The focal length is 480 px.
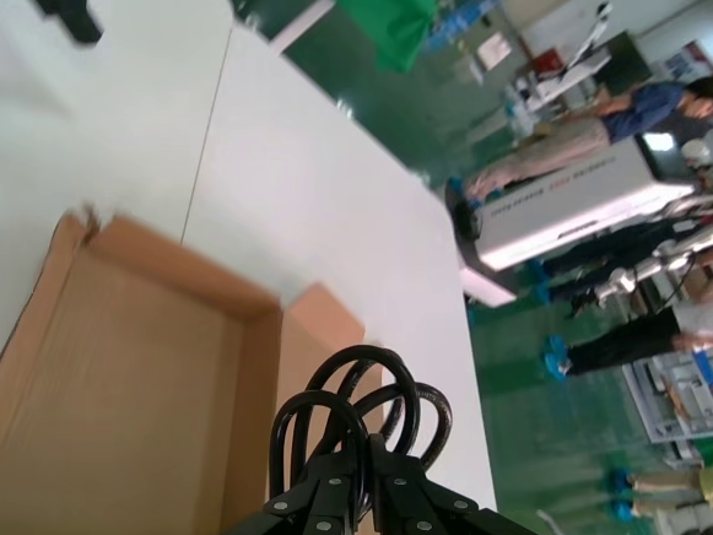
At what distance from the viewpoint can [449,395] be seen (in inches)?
28.46

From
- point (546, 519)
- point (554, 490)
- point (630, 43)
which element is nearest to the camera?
point (546, 519)

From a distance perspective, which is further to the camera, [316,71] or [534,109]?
[534,109]

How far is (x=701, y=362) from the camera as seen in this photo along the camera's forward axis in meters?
3.891

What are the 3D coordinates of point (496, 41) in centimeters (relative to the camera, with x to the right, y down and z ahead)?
(139.5, -225.9, 482.5)

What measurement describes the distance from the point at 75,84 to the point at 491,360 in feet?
7.257

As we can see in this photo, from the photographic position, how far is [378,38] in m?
1.746

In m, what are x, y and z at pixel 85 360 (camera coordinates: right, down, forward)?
(-0.199, 0.068, 0.346)

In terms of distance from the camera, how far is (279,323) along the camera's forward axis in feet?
1.464

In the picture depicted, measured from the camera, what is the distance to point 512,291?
227.7cm

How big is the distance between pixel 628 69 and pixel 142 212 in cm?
606.5

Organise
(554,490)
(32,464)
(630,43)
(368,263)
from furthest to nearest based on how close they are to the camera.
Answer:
1. (630,43)
2. (554,490)
3. (368,263)
4. (32,464)

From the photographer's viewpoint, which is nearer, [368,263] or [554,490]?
[368,263]

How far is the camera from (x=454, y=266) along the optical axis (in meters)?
0.919

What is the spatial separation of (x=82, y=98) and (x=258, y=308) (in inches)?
9.80

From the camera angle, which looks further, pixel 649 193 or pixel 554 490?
pixel 554 490

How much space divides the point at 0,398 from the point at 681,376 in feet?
15.522

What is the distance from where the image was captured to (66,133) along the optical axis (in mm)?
408

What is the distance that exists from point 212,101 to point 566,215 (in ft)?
5.689

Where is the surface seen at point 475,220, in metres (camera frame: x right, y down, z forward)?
(0.546, -0.216, 2.222)

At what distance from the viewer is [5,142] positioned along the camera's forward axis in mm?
365

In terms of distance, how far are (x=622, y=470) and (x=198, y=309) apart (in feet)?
11.449

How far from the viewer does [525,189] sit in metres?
2.129
